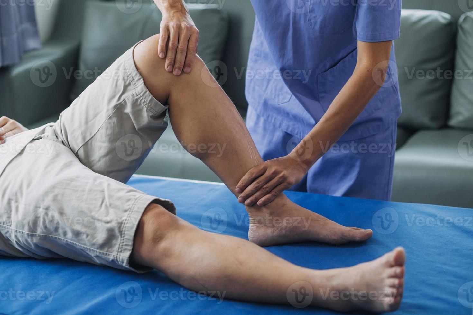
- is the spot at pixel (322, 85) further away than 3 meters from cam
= No
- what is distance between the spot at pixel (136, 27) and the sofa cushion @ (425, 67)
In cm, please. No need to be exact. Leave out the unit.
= 115
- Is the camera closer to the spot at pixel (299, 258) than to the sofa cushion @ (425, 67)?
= Yes
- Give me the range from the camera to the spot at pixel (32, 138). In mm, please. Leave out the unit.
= 1605
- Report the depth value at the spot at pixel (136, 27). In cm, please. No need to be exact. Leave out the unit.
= 296
